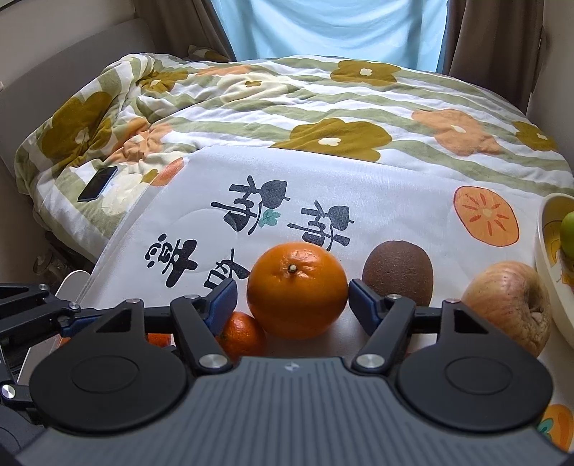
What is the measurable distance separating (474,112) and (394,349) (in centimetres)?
97.1

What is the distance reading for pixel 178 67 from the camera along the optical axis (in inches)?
40.49

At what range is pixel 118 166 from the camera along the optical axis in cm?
65.4

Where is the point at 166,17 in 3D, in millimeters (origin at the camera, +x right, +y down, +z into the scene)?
(-716, -1175, 1083)

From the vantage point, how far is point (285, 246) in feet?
0.44

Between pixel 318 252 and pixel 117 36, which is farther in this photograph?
pixel 117 36

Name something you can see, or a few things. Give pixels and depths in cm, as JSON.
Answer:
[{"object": "flowered quilt", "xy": [322, 108], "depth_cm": 74.9}, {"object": "large orange", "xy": [296, 290], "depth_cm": 11.5}, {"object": "kiwi", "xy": [398, 272], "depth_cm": 15.0}, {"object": "apple", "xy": [509, 307], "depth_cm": 9.8}, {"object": "black phone", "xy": [98, 183], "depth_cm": 58.8}]

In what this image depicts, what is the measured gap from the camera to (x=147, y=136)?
2.427ft

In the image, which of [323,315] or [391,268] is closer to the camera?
[323,315]

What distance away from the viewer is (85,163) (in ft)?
2.10

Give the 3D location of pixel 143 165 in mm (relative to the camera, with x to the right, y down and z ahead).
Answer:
(-396, -147, 636)

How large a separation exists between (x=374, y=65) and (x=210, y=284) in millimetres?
1091

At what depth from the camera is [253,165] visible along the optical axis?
28.0 cm

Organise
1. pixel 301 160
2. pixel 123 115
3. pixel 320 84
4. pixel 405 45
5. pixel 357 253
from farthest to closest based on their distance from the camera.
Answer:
pixel 405 45, pixel 320 84, pixel 123 115, pixel 301 160, pixel 357 253

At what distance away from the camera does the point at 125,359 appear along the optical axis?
50mm

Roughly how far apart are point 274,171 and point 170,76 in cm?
100.8

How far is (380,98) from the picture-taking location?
0.76 metres

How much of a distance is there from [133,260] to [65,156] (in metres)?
0.73
